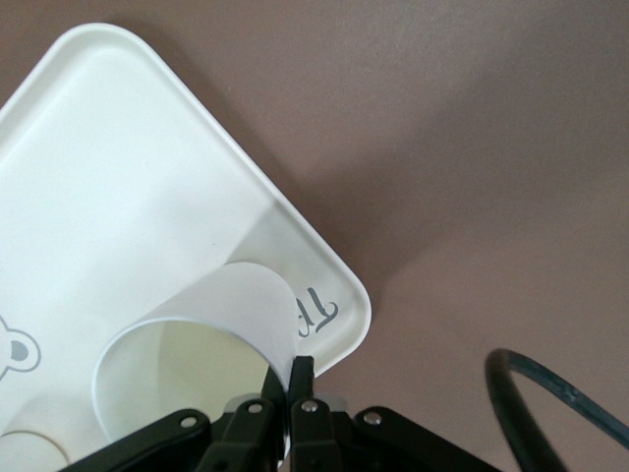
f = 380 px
range the surface at (234, 374) to the cup at pixel (196, 334):
3 centimeters
can see the tray:
true
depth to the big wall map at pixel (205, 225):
no big wall map visible
nearest to cam (the surface at (253, 217)|the surface at (516, 445)):
the surface at (516, 445)
